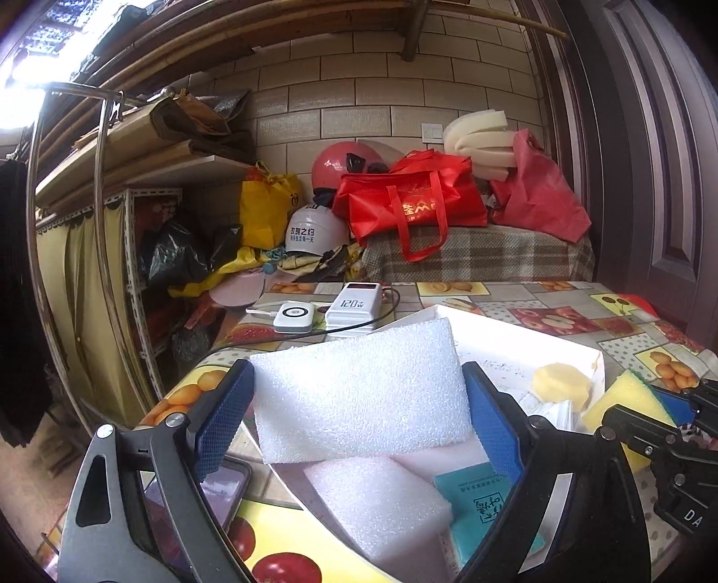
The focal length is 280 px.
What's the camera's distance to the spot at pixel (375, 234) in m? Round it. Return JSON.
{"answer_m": 0.71}

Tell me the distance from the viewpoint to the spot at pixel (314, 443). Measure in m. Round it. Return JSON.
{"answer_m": 0.10}

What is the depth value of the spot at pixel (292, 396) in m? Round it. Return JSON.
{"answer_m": 0.11}

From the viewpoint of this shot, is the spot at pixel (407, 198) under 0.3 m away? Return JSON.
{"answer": false}

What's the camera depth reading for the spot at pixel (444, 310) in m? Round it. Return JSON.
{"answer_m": 0.37}

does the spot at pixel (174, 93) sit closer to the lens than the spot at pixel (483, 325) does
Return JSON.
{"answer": false}

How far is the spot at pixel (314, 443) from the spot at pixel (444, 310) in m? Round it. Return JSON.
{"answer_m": 0.31}

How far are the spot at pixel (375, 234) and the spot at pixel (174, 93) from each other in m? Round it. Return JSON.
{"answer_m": 0.72}

